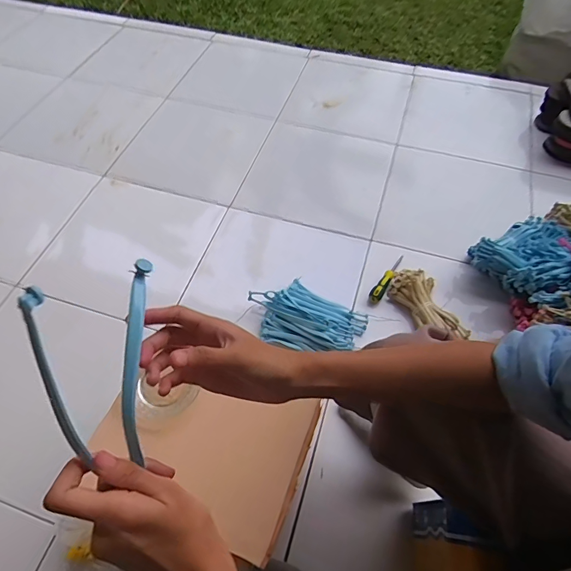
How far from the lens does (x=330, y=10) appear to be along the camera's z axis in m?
2.114

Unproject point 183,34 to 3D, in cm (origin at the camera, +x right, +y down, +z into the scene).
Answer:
(-38.2, -93.9, 146.7)

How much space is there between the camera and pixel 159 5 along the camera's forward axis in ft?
6.468

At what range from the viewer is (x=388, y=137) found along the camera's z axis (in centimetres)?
166.0

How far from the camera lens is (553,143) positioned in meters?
1.055

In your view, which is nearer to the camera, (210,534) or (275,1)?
(210,534)

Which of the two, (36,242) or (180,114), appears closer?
(36,242)

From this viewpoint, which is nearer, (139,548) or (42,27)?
(139,548)

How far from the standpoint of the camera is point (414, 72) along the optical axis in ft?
4.440

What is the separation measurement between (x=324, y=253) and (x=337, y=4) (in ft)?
5.801

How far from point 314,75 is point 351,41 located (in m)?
0.611

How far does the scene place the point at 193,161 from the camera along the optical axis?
1478 millimetres

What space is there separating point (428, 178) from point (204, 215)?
2.393 ft

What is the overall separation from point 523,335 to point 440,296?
2.440ft

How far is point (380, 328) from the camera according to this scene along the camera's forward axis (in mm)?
885

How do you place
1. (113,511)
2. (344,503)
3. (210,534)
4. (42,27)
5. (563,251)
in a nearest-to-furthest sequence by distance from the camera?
(113,511) < (210,534) < (344,503) < (563,251) < (42,27)

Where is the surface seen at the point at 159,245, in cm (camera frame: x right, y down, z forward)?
(-35.9, -11.4, 112.0)

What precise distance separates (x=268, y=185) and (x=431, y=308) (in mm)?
1102

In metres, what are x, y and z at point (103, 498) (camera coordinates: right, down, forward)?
(-0.114, 0.134, 0.247)

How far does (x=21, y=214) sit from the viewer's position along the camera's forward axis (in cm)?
114.1

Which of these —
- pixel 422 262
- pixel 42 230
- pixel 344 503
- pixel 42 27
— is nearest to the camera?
pixel 344 503

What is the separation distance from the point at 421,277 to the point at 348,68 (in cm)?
91.1

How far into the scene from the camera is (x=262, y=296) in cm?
88.5
